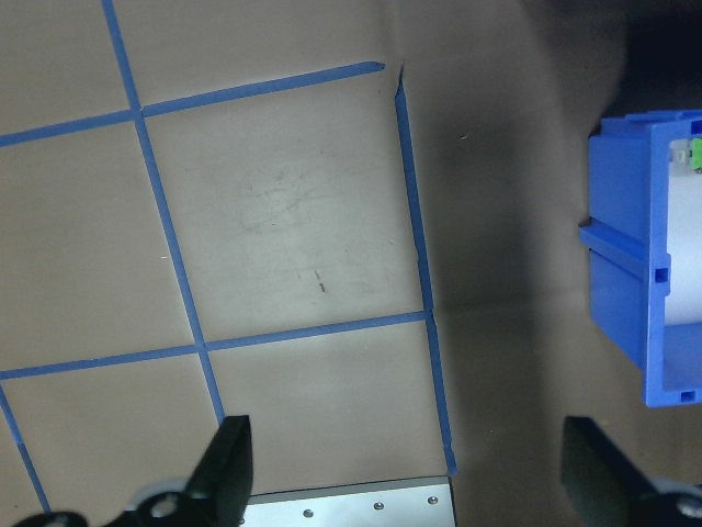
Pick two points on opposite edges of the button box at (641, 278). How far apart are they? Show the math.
Real span ≈ 19.3 cm
Endpoints: (641, 113), (641, 368)
Apparent span = 368 − 113 = 255 px
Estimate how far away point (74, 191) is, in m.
0.497
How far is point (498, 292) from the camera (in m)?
0.499
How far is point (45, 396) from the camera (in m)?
0.564
